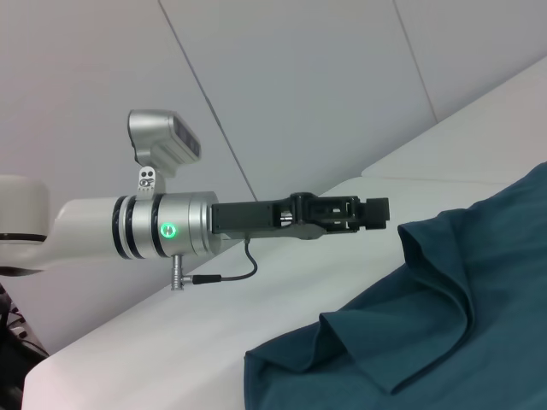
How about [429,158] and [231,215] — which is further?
[429,158]

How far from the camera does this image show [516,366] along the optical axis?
13.22 inches

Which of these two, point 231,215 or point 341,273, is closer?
point 231,215

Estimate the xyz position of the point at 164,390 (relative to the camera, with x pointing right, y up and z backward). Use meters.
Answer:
(-0.112, -0.181, -0.515)

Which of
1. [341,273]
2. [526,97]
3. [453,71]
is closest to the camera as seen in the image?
[341,273]

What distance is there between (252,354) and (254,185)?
0.478m

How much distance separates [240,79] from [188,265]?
0.318m

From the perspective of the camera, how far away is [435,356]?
0.376 meters

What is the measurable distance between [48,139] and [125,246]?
41.4cm

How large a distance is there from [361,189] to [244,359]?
43.3cm

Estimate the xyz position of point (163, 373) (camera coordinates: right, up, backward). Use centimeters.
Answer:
(-12.1, -17.5, -54.8)

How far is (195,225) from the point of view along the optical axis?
1.408ft

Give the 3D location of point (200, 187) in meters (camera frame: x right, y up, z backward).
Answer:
(-0.129, 0.033, -0.857)

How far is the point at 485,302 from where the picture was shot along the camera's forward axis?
0.405m

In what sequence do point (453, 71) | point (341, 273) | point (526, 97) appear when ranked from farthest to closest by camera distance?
point (453, 71) → point (526, 97) → point (341, 273)

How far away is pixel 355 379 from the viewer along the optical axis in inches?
15.33

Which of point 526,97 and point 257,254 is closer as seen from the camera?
point 257,254

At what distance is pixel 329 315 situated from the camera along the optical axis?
41.1 centimetres

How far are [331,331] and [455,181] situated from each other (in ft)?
1.126

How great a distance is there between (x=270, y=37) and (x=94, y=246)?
0.551m

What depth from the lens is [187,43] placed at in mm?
820

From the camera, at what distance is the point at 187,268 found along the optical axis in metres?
0.848

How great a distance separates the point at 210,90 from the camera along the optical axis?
33.21 inches
